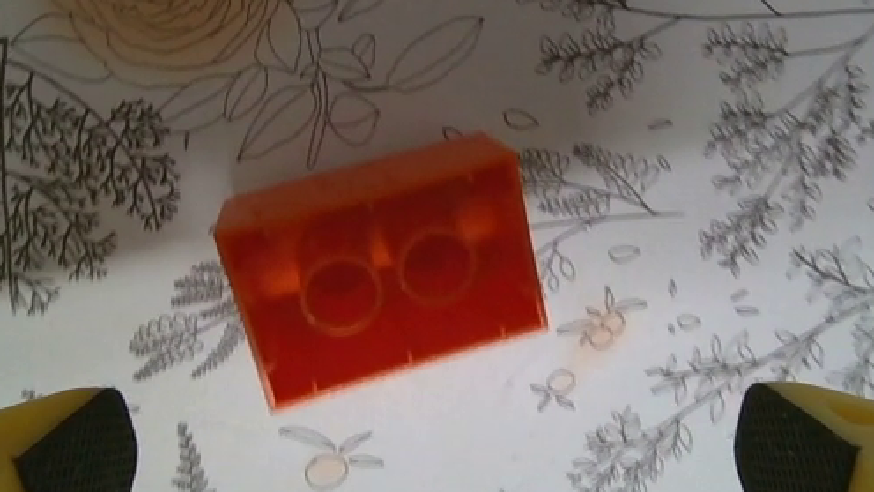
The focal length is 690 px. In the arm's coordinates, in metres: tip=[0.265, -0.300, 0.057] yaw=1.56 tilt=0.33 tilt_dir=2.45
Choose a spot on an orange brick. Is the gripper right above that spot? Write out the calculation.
Orange brick: pixel (369, 270)
Where the gripper would land: (406, 352)
Offset right in the image ~ -0.005 m
Offset up in the image ~ 0.015 m
Image right, in the arm's axes = (cos(yaw), sin(yaw)) = (cos(1.56), sin(1.56)) = (0.011, 1.000)
Image up, in the arm's axes = (-sin(yaw), cos(yaw)) = (-1.000, 0.011)
Move = offset right * image right + offset up * image up = -0.005 * (0.011, 1.000) + 0.015 * (-1.000, 0.011) = (-0.015, -0.005) m
Target = tip + move = (0.265, -0.300) + (-0.015, -0.005) = (0.250, -0.305) m
Length of the move = sqrt((-0.015)**2 + (-0.005)**2) = 0.016 m
Lined up (within 0.02 m)? 0.016 < 0.02, so yes
